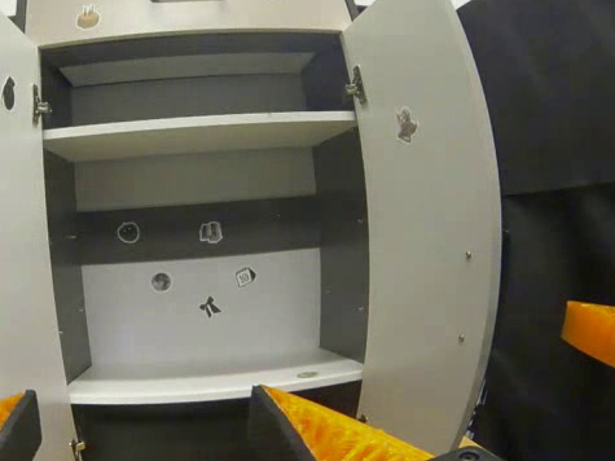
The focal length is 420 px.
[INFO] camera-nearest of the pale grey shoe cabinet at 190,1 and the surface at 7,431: surface at 7,431
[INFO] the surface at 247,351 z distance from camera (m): 0.798
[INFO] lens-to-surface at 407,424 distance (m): 0.443
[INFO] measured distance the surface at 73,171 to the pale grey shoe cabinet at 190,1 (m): 0.421
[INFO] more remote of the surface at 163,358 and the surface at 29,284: surface at 163,358
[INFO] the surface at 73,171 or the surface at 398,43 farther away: surface at 73,171
